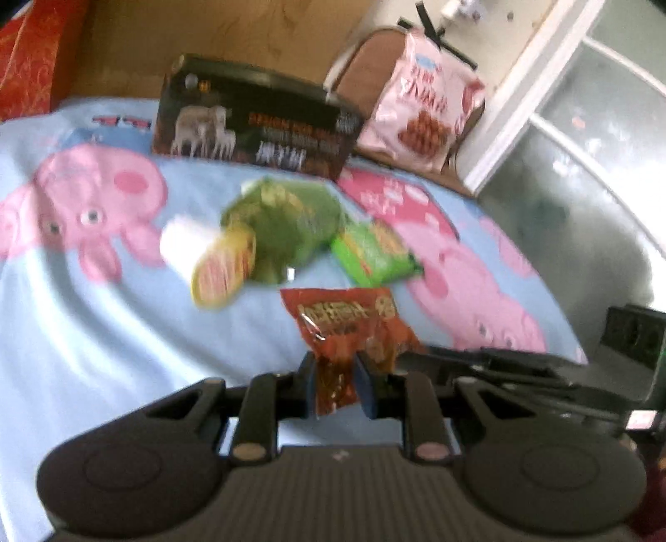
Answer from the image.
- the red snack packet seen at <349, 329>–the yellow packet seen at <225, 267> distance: 0.07 m
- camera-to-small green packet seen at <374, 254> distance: 0.22 m
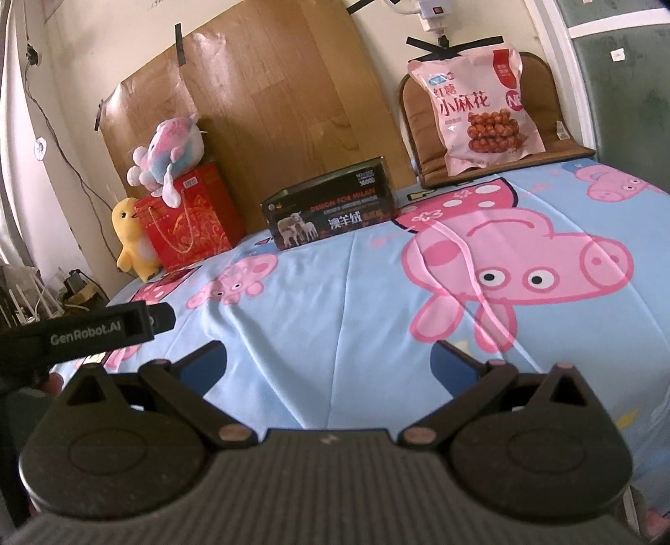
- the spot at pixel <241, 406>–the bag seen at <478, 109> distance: 0.54 m
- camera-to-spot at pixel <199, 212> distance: 0.61 m
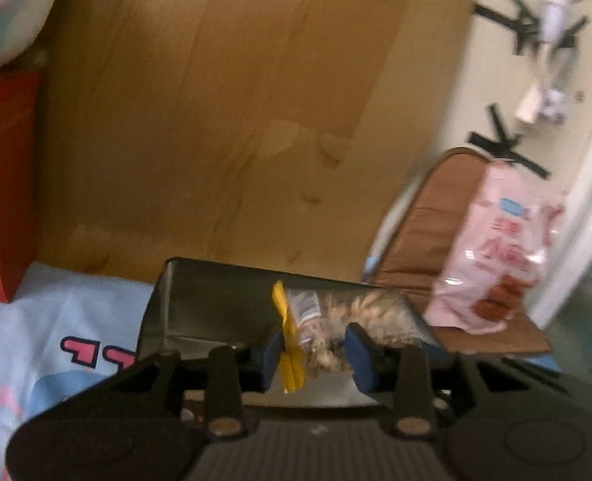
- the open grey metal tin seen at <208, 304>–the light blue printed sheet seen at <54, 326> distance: 0.15 m
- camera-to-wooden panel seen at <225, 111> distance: 0.27 m
